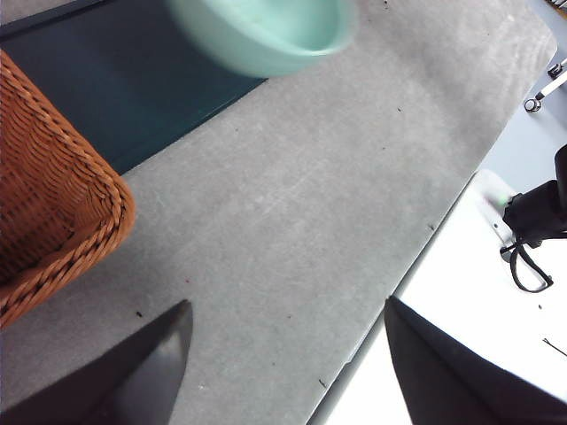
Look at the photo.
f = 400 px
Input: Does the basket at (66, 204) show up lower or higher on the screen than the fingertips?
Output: In the picture, the basket at (66, 204) appears higher than the fingertips.
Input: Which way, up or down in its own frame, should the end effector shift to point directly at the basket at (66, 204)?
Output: You'd move down.
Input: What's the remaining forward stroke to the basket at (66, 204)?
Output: Around 6.8 inches forward.
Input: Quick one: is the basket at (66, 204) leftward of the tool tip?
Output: Yes
